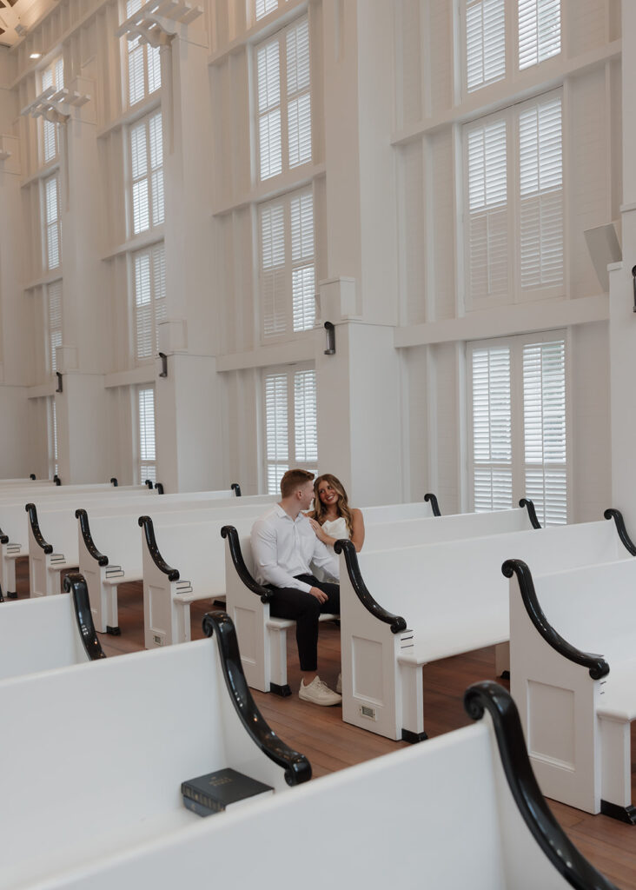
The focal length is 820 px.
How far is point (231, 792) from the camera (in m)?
2.576
